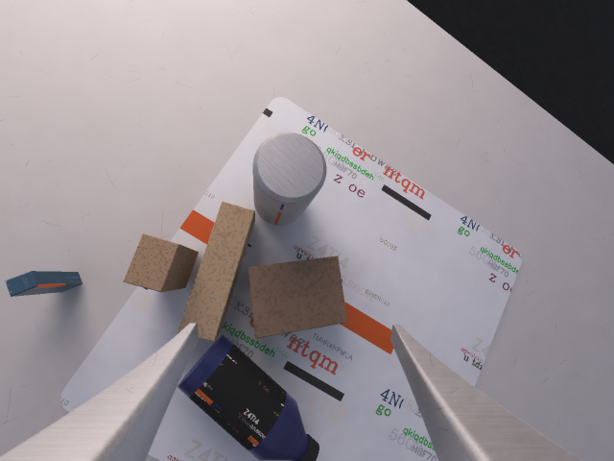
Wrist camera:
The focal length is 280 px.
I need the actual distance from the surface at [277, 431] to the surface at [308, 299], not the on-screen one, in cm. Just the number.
12.6
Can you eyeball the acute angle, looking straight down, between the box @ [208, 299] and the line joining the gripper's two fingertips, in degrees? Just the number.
76
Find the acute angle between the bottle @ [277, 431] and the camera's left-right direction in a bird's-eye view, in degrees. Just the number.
42
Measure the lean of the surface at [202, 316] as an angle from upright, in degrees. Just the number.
90
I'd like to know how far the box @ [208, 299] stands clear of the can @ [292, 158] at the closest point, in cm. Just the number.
0.7
